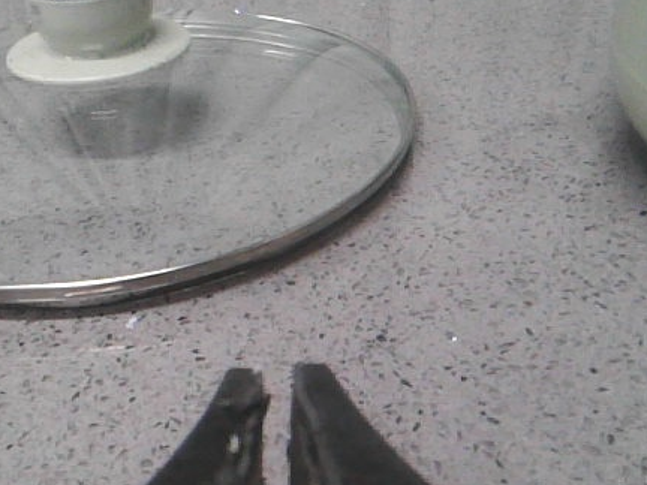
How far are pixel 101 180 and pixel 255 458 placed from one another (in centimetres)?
19.1

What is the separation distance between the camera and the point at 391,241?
234 millimetres

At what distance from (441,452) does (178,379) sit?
0.066 metres

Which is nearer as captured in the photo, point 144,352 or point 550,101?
point 144,352

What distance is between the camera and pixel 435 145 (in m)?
0.286

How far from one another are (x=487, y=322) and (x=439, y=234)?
43mm

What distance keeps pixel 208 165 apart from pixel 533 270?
124 millimetres

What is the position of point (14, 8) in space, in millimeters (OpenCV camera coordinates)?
(-192, -146, 450)

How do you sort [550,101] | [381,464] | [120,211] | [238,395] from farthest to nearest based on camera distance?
[550,101] > [120,211] > [238,395] > [381,464]

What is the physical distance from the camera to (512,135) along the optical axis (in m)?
0.291

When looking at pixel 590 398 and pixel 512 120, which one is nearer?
pixel 590 398

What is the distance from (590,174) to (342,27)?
0.607 ft

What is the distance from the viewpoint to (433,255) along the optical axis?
0.747 feet

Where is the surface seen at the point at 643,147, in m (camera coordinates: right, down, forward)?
(0.116, -0.035, 0.280)

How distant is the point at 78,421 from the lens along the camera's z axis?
17.4 cm

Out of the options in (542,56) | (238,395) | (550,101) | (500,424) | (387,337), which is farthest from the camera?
(542,56)

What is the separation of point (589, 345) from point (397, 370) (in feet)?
0.163

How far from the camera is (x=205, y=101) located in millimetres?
326

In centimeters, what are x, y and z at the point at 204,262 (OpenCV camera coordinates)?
(-3.5, 0.6, 21.7)

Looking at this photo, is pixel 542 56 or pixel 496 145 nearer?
pixel 496 145

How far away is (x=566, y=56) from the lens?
0.357 metres

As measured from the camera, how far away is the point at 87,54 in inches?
10.31

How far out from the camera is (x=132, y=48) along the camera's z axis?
268mm
